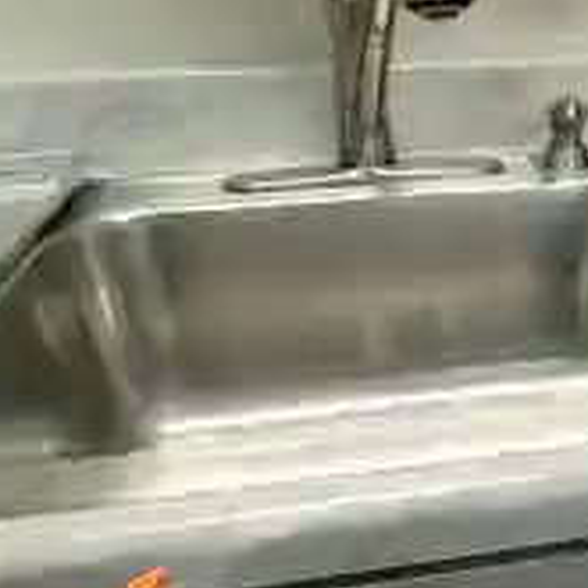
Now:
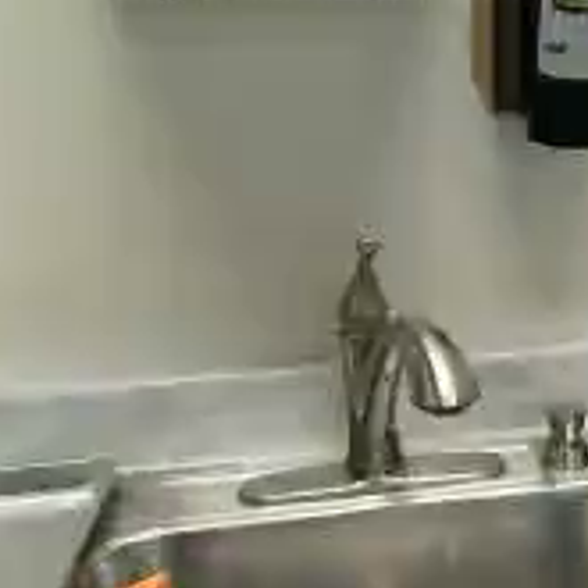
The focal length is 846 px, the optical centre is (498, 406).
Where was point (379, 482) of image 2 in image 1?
[370, 173]
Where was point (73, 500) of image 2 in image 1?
[44, 191]
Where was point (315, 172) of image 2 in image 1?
out of view
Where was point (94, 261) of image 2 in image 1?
out of view
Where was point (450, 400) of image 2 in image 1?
out of view
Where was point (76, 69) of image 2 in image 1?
out of view
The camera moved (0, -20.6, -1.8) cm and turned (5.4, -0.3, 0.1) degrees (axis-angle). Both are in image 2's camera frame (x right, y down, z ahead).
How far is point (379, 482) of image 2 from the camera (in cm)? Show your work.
In image 1: (370, 173)
Lens distortion: small
With the camera's turn undone = (370, 173) rotated by (-5.4, 0.3, -0.1) degrees = (377, 257)
Disparity in y = 257 - 482 = -225 px
Pixels from centre = 257 - 406 = -149 px
Depth = (focal length * move down - pixels from centre * move ahead) / disparity = (846 * (-20.6) - (-149) * (-1.8)) / (-225) = (-17427.6 - 268.2) / (-225) = -17695.8 / (-225) = 78.6 cm
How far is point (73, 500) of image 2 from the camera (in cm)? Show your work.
In image 1: (44, 191)
Lens distortion: small
With the camera's turn undone = (44, 191) rotated by (-5.4, 0.3, -0.1) degrees = (58, 275)
Disparity in y = 275 - 500 = -225 px
Pixels from centre = 275 - 406 = -131 px
Depth = (focal length * move down - pixels from centre * move ahead) / disparity = (846 * (-20.6) - (-131) * (-1.8)) / (-225) = (-17427.6 - 235.8) / (-225) = -17663.4 / (-225) = 78.5 cm
